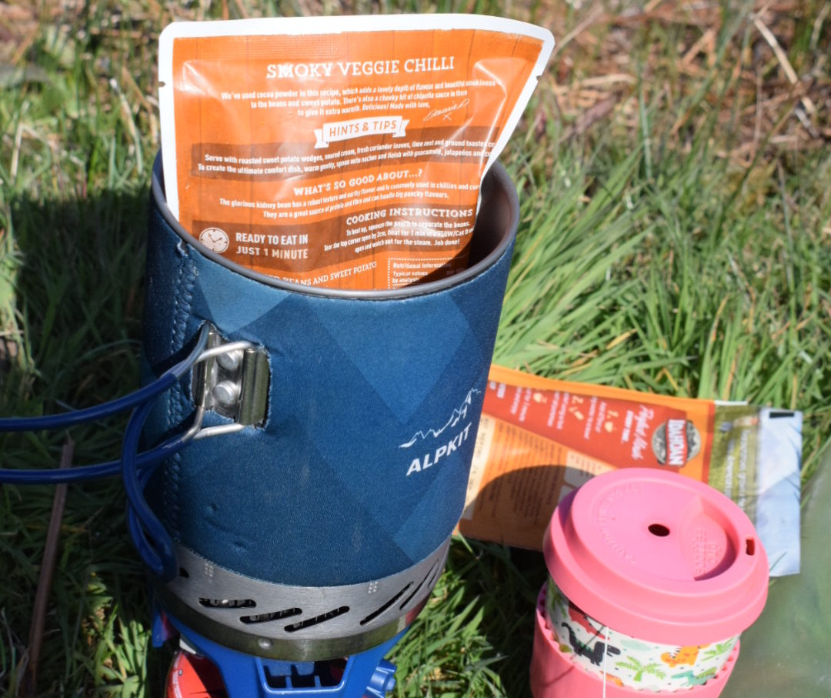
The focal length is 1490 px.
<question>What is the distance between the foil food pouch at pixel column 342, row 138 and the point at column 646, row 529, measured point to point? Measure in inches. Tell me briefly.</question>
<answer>My estimate is 7.7 inches.</answer>
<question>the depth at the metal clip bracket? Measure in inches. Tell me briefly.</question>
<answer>About 19.4 inches.</answer>
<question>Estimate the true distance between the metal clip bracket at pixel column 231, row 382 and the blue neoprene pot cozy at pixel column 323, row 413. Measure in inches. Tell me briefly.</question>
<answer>About 1.3 inches apart.</answer>
